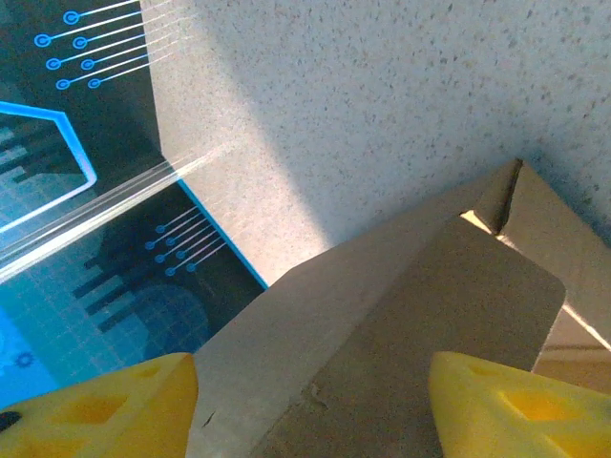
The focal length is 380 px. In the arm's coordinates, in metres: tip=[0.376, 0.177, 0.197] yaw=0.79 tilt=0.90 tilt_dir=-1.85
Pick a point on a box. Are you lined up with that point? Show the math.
Box: pixel (503, 229)
Going straight down, the gripper lands at: (602, 104)
Gap right in the picture ~ 0.003 m
Gap up in the picture ~ -0.028 m
Picture right, in the arm's axes = (cos(yaw), sin(yaw)) = (cos(0.79), sin(0.79)) = (0.704, 0.710)
Picture up, in the arm's axes = (-sin(yaw), cos(yaw)) = (-0.710, 0.704)
Move = gap right * picture right + gap up * picture up = 0.003 * (0.704, 0.710) + (-0.028) * (-0.710, 0.704) = (0.022, -0.018) m
New position = tip + move = (0.376, 0.177) + (0.022, -0.018) = (0.398, 0.159) m
Length of the move = sqrt(0.022**2 + (-0.018)**2) = 0.028 m
Lined up (within 0.02 m)? 0.028 >= 0.02, so no
